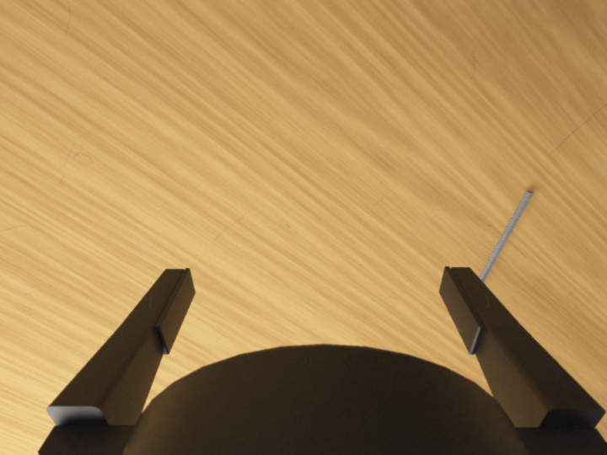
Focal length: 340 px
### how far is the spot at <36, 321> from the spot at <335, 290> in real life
roughly 20.8 centimetres

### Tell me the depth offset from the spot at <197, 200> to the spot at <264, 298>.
It's 3.1 centimetres deeper.

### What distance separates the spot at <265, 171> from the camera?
18.2 centimetres, roughly.

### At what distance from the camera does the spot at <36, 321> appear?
Depth: 23.6 centimetres.

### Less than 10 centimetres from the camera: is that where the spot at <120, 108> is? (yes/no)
no

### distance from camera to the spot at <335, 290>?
It's 21.7 centimetres away.

